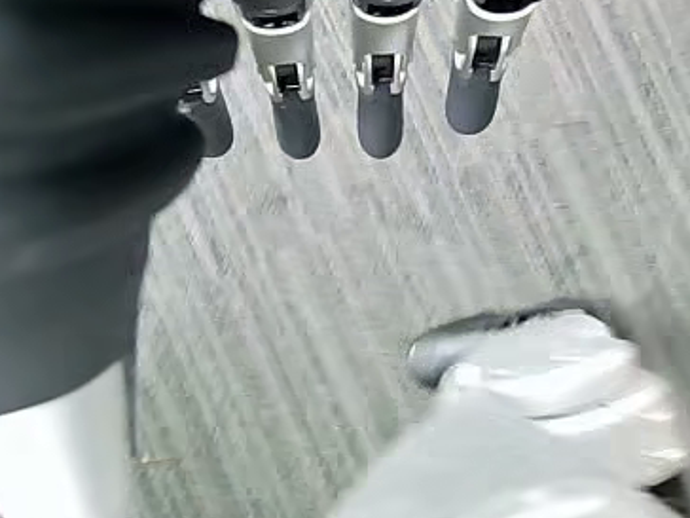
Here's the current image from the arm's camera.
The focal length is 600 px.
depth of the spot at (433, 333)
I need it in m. 0.66
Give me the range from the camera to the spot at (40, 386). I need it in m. 0.06
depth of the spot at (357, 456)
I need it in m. 0.69
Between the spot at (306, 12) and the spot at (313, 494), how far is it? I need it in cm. 64
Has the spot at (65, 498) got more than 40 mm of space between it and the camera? yes
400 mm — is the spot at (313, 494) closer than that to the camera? no
